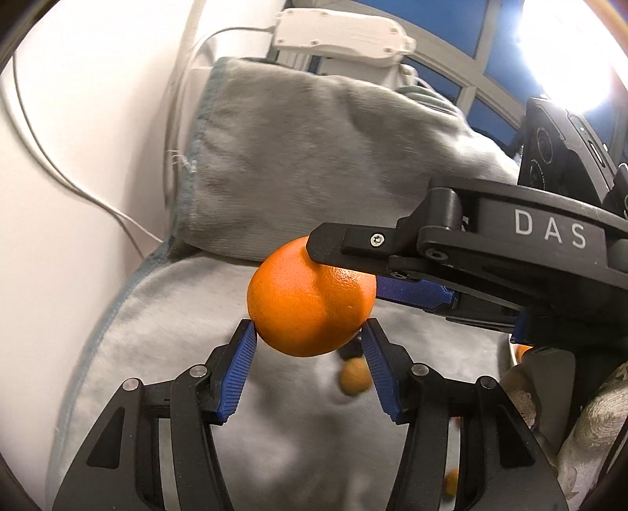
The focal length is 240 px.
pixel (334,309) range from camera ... 100 millimeters.
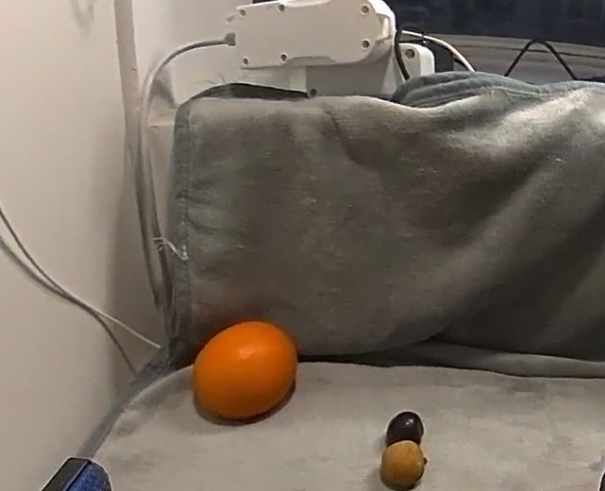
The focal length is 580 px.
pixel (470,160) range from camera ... 364 millimeters.
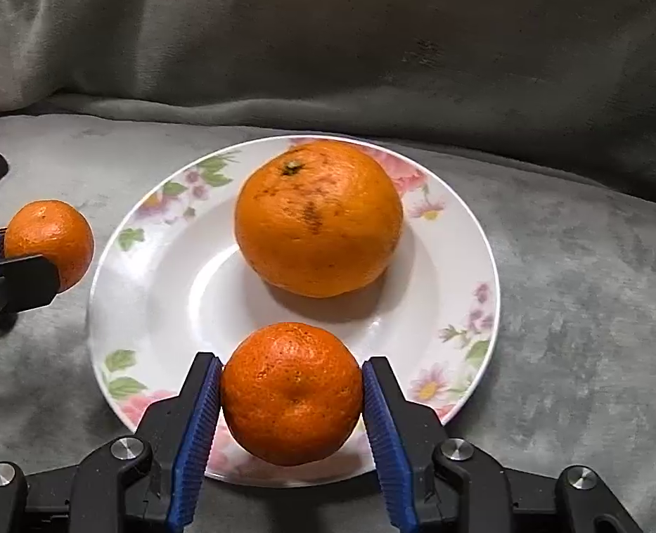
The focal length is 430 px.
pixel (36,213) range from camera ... 132 millimeters.
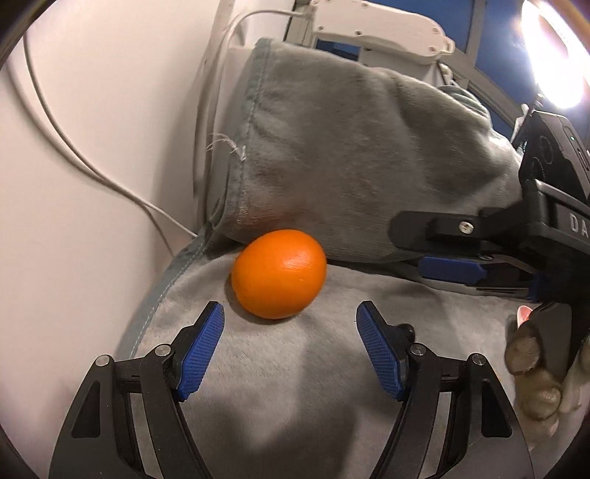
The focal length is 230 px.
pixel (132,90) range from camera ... 75 millimeters.
